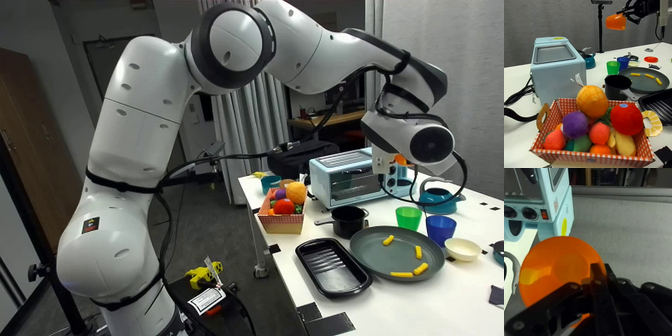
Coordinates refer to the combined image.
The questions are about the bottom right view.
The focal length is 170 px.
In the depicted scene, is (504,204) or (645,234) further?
(645,234)

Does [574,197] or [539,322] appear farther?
[574,197]

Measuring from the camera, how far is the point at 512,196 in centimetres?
40.7

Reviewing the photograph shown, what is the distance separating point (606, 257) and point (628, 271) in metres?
0.163

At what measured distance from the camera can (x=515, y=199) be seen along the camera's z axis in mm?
407

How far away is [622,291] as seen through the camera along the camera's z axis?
0.392 feet

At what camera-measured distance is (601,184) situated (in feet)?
12.569

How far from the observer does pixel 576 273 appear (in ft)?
0.580

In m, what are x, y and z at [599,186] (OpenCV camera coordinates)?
(0.097, -0.568, 1.519)

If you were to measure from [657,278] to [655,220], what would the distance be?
1.442ft

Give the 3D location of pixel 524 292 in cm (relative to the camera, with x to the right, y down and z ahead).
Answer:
(-6.0, 3.8, 15.6)

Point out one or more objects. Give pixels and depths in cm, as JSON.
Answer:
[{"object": "fries", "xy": [530, 275], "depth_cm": 16.3}]

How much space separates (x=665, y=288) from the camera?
124mm

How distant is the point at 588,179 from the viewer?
348.9 centimetres

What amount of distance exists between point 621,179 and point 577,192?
8.270 feet

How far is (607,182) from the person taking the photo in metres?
3.781

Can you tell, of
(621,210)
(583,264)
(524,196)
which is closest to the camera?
(583,264)

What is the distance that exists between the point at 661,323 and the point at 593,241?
114.6 centimetres
